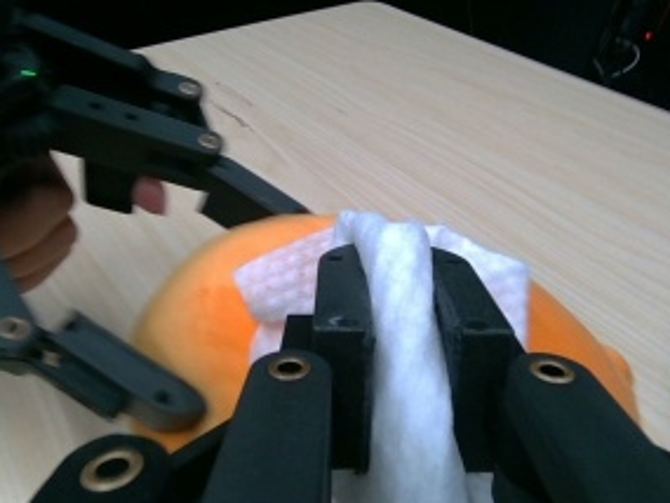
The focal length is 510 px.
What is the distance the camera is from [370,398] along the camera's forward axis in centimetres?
7.9

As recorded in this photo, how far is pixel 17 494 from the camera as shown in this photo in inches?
7.73

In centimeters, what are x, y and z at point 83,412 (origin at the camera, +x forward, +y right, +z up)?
(22.3, -11.0, -7.0)

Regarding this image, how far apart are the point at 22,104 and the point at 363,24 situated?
1.792 feet

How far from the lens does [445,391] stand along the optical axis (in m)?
0.078

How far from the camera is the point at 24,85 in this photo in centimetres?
13.7

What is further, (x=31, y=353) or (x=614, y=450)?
(x=31, y=353)

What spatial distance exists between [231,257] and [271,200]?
0.048m

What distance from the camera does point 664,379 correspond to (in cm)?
25.0

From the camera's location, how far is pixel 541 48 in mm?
1457

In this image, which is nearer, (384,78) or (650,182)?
(650,182)

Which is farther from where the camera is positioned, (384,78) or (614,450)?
(384,78)

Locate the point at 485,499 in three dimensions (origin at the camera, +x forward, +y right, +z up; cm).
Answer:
(7.6, 2.2, -3.7)

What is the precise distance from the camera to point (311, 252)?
11.5cm

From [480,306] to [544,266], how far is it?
251 mm

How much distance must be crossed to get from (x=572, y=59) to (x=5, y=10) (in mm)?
1609

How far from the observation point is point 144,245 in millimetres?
305

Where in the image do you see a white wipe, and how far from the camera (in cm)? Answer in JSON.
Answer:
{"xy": [405, 356], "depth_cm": 8.1}
